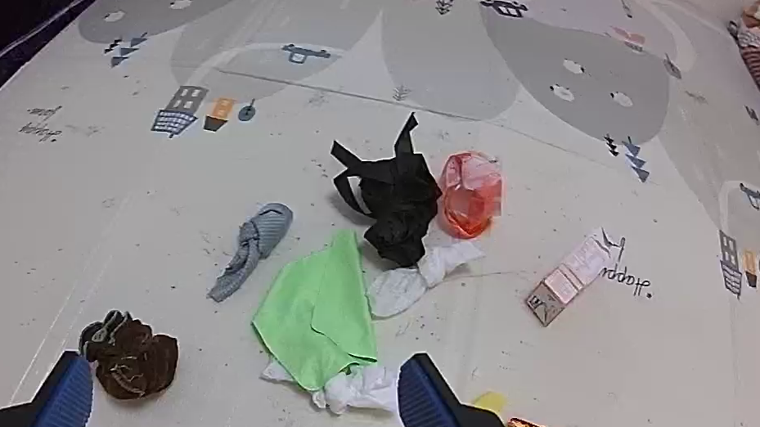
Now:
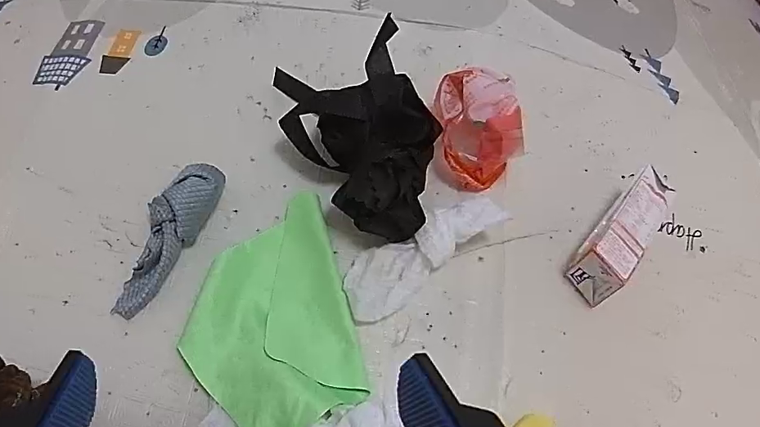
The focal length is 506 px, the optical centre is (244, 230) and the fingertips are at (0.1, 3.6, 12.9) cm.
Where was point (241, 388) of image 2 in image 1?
[293, 350]
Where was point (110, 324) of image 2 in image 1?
[206, 304]
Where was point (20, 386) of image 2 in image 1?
[145, 333]
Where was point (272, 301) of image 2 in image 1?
[317, 298]
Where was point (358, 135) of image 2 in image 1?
[385, 193]
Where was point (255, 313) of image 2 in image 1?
[306, 305]
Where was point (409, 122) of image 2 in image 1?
[419, 187]
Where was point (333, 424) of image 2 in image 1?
[351, 376]
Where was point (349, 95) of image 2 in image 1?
[382, 165]
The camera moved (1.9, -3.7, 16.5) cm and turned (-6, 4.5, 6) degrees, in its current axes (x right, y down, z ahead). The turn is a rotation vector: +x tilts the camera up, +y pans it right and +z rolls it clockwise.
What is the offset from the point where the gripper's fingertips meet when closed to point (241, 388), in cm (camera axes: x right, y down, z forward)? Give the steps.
In image 1: (293, 350)
Lens distortion: small
Corrected for the turn = (293, 350) rotated by (6, -4.5, -6) degrees = (262, 291)
Shift in y = 291 − 388 = -97 px
Pixels from centre = 291 − 230 = 61 px
Depth = (focal length × move down − pixels from centre × move ahead) ÷ shift = (506 × (-3.7) − 61 × 16.5) ÷ (-97) = (-1872.2 − 1006.5) ÷ (-97) = -2878.7 ÷ (-97) = 29.7 cm
Right of the camera ≈ -0.2 cm
Down from the camera ≈ 9.7 cm
From the fingertips = (right, down, depth) − fingertips = (-0.2, 9.7, 29.7) − (0.1, 3.6, 12.9) = (-0.3, 6.1, 16.8) cm
If I closed now, would that point be between the fingertips? no
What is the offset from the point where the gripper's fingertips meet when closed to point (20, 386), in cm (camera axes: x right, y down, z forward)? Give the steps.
In image 1: (145, 333)
Lens distortion: too large to triangulate
Depth ≈ 26.1 cm
Right of the camera ≈ -13.0 cm
Down from the camera ≈ 9.0 cm
From the fingertips = (right, down, depth) − fingertips = (-13.0, 9.0, 26.1) − (0.1, 3.6, 12.9) = (-13.1, 5.4, 13.2) cm
If I closed now, would that point be between the fingertips? no
